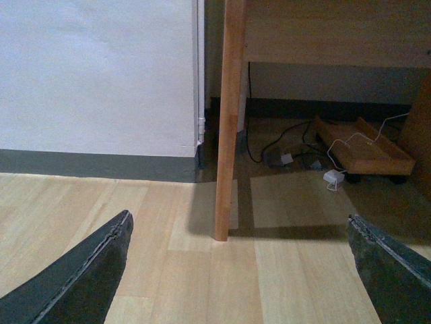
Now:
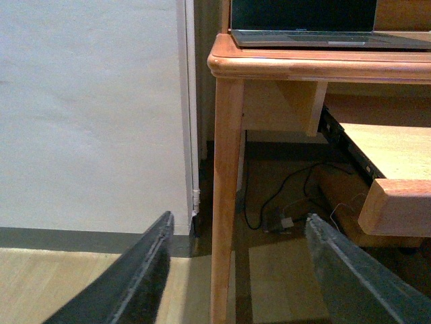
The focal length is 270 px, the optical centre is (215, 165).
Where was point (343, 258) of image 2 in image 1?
on the gripper
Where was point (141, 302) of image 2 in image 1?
on the gripper
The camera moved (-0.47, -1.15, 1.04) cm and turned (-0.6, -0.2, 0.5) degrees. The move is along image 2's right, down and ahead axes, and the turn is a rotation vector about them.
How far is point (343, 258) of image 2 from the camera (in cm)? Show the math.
In image 1: it moves with the camera, so can't triangulate
Depth ≈ 7.6 cm
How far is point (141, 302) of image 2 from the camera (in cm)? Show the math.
In image 1: it moves with the camera, so can't triangulate
Depth ≈ 6.9 cm
